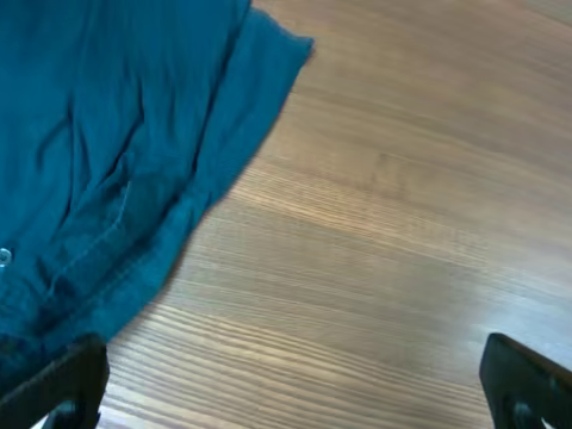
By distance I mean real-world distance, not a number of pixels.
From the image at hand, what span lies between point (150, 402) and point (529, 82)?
1.908ft

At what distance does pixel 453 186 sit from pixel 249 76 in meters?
0.265

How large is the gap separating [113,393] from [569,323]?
492 millimetres

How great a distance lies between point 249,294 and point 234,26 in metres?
0.292

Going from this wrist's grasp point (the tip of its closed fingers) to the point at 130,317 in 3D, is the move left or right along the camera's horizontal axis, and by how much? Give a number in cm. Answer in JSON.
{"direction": "left", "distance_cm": 14.0}

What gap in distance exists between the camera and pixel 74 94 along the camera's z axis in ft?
1.160

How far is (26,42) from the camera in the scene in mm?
350

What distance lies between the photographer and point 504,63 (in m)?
0.497

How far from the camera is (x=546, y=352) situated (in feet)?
1.389

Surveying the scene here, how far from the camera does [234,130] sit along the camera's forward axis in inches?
16.04

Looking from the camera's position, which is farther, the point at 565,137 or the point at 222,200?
the point at 565,137

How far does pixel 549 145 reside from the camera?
482 mm

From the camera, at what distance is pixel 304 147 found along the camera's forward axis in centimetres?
42.7

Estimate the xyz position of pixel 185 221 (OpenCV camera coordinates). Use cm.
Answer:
(-9.6, 0.6, 37.3)

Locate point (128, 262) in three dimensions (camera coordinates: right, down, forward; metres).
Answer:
(-0.142, 0.043, 0.351)

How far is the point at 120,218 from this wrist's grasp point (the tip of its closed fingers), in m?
0.285

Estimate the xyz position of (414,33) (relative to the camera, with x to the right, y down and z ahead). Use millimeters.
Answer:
(163, -229, 484)

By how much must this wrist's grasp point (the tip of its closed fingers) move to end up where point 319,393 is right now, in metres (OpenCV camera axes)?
(0.031, 0.141, 0.280)

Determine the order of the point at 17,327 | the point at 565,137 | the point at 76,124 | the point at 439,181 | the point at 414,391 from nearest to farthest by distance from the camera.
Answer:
the point at 17,327
the point at 76,124
the point at 414,391
the point at 439,181
the point at 565,137

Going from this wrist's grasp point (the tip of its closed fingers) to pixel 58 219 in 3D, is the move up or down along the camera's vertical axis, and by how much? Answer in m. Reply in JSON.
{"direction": "up", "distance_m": 0.029}

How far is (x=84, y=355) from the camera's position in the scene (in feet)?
0.283

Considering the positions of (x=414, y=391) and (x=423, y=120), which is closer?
(x=414, y=391)

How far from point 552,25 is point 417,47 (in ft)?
0.719

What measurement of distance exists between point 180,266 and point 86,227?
90mm

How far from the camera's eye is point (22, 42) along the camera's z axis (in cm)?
34.8

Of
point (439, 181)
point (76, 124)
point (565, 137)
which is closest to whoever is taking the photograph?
point (76, 124)

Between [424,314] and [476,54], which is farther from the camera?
[476,54]
